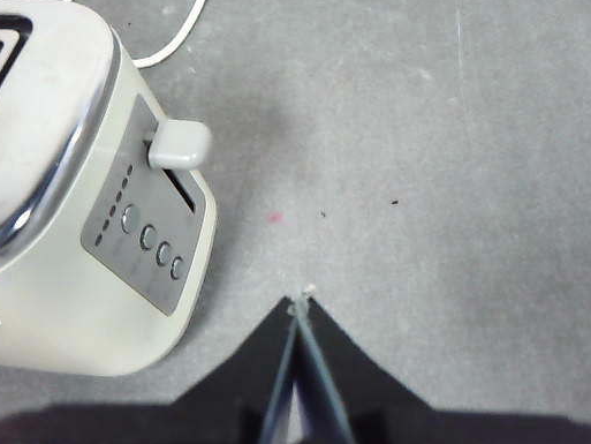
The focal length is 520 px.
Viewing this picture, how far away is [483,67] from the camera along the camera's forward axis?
1.359ft

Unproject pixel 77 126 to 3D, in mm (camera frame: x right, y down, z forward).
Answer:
(-90, -40, 217)

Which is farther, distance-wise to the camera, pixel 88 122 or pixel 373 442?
pixel 88 122

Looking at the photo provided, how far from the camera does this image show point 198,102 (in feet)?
1.472

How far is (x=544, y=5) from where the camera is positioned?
1.421 feet

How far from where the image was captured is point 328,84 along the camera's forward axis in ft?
1.423

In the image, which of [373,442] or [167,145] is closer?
[373,442]

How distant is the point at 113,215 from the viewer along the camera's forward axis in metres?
0.241

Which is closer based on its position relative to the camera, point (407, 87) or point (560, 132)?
point (560, 132)

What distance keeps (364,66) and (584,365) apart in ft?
0.904

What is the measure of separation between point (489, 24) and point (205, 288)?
12.54 inches

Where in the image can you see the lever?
(180,144)

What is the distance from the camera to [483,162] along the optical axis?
37.6 centimetres

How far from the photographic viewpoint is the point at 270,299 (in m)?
0.357

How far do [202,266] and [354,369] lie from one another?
0.260 metres

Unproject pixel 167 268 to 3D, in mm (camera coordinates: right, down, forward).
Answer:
(-72, 26, 296)

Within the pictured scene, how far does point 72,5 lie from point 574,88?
1.148 feet

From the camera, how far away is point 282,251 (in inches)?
14.61
